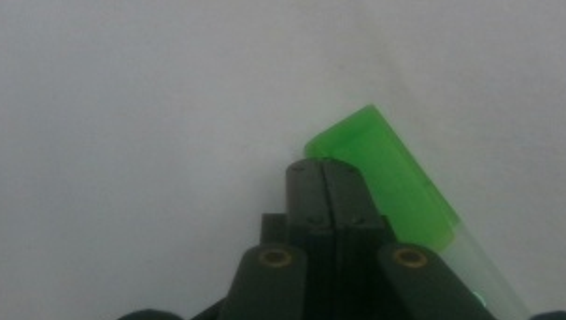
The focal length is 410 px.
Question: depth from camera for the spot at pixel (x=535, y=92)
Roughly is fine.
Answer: 14 centimetres.

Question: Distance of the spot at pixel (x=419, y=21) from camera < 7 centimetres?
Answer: No.

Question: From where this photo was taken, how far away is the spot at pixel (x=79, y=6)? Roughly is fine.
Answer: 14 centimetres.

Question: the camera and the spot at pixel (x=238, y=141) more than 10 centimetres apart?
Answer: Yes.

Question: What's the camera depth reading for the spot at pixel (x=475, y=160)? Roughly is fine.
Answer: 13 centimetres.

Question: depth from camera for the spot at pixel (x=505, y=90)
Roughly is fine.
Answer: 14 centimetres.

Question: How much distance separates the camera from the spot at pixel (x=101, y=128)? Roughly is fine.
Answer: 13 centimetres.

